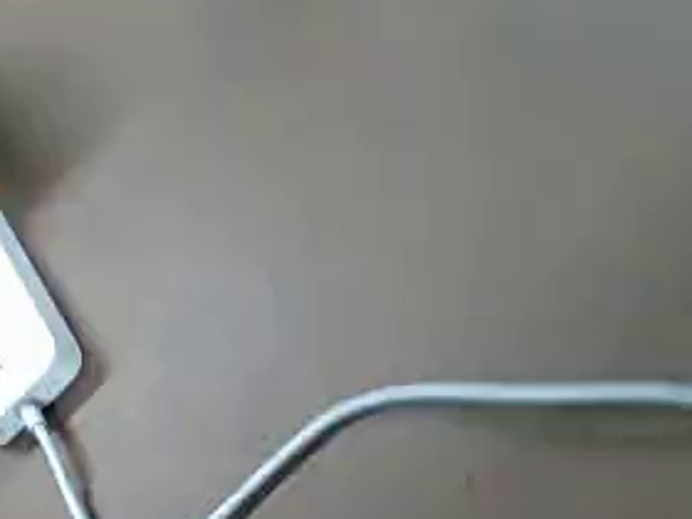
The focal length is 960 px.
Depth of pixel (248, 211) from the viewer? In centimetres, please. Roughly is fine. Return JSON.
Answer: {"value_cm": 55}
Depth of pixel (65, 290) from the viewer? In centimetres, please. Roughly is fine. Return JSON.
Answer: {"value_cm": 59}
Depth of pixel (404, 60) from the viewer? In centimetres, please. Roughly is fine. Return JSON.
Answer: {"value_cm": 54}
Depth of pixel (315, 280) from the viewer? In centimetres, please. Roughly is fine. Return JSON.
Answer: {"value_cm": 52}
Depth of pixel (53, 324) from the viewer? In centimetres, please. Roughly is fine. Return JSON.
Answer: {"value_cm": 56}
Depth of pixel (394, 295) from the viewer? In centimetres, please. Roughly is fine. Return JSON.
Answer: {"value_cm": 50}
